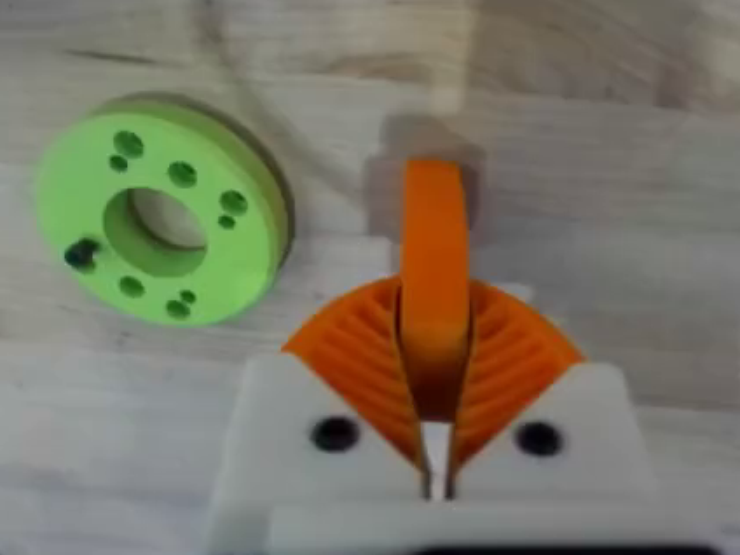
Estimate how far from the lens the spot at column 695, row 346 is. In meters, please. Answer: About 0.259 meters.
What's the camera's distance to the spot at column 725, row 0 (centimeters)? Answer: About 18.7 centimeters.
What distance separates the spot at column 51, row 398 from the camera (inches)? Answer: About 13.0 inches.
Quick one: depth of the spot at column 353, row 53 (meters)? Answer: About 0.213 meters.
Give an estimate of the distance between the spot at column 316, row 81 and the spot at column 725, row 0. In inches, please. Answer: About 5.2 inches.
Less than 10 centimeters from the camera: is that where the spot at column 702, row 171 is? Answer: No.
